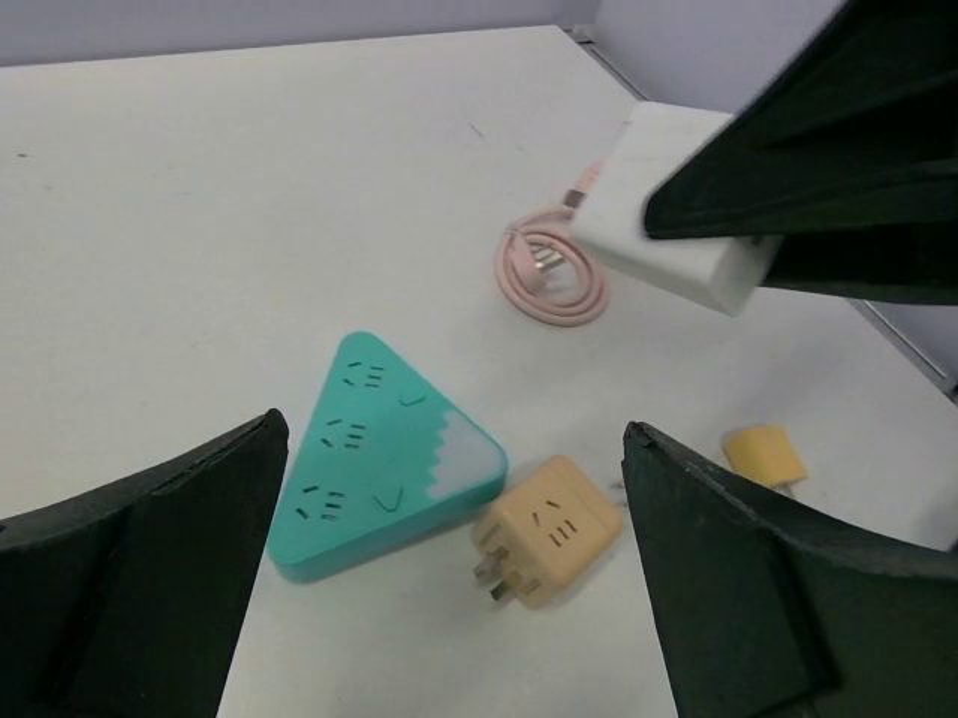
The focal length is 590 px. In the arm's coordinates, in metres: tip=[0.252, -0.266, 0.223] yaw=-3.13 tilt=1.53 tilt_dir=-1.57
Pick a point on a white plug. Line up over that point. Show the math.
White plug: pixel (716, 272)
Going straight down, the gripper lands at: (362, 623)
Offset right in the picture ≈ 0.067 m
Offset up in the picture ≈ 0.045 m
Picture right, in the arm's axes = (cos(yaw), sin(yaw)) = (cos(-3.13), sin(-3.13)) = (-1.000, -0.012)
Picture up, in the arm's axes = (-sin(yaw), cos(yaw)) = (0.012, -1.000)
Move = offset right * picture right + offset up * picture up = 0.067 * (-1.000, -0.012) + 0.045 * (0.012, -1.000) = (-0.066, -0.046) m
Goal = tip + move = (0.252, -0.266) + (-0.066, -0.046) = (0.186, -0.312) m
Distance to move = sqrt((-0.066)^2 + (-0.046)^2) = 0.080 m
Lined up before the move (within 0.02 m)? 0.080 >= 0.02, so no
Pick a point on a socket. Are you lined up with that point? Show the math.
Socket: pixel (394, 464)
Going straight down, the gripper lands at: (362, 623)
Offset right in the picture ≈ 0.003 m
Offset up in the picture ≈ 0.073 m
Picture right, in the arm's axes = (cos(yaw), sin(yaw)) = (cos(-3.13), sin(-3.13)) = (-1.000, -0.012)
Picture up, in the arm's axes = (-sin(yaw), cos(yaw)) = (0.012, -1.000)
Move = offset right * picture right + offset up * picture up = 0.003 * (-1.000, -0.012) + 0.073 * (0.012, -1.000) = (-0.002, -0.073) m
Goal = tip + move = (0.252, -0.266) + (-0.002, -0.073) = (0.250, -0.339) m
Distance to move = sqrt((-0.002)^2 + (-0.073)^2) = 0.073 m
Lined up (within 0.02 m)? 0.073 >= 0.02, so no
